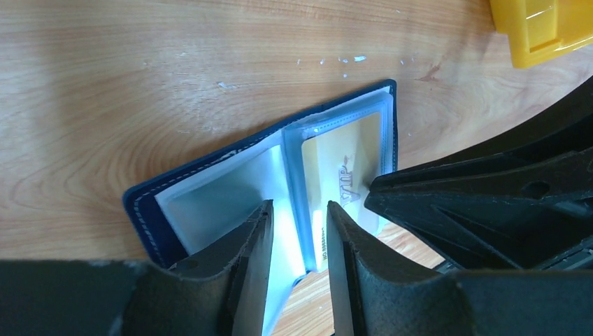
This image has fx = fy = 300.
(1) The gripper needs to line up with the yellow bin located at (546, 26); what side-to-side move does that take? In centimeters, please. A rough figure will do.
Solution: My estimate is 17 cm right.
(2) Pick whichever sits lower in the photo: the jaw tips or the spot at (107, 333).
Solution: In the photo, the spot at (107, 333) appears lower than the jaw tips.
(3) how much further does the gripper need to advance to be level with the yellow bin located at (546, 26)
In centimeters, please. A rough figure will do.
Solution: 12 cm in the pointing direction.
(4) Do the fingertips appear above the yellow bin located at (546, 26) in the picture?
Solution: No.
